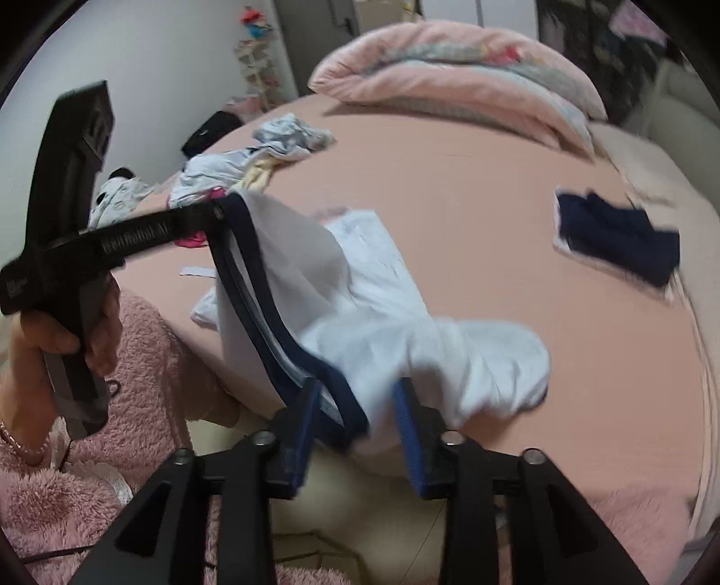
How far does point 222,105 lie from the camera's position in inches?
61.83

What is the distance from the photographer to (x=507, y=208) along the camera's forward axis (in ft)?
1.252

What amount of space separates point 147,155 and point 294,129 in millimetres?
1739

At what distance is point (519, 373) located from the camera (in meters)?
0.206

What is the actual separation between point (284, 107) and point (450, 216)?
124.1cm

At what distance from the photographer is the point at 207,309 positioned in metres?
0.339

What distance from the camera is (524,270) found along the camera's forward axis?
1.008 ft

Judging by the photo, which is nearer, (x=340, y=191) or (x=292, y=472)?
(x=292, y=472)

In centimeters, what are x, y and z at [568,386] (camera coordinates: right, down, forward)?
(21.1, 7.7, 21.7)

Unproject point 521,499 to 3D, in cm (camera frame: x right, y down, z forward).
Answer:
(4.6, 5.4, 5.7)

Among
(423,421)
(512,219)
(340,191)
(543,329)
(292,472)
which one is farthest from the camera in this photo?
(340,191)

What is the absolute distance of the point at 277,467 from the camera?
7.1cm

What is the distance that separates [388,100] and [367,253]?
749 millimetres

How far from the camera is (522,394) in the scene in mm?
198

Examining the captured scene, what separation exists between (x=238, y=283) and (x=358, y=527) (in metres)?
0.642

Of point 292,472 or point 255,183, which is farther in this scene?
point 255,183

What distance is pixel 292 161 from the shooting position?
59.5 cm

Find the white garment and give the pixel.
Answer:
(404, 324)
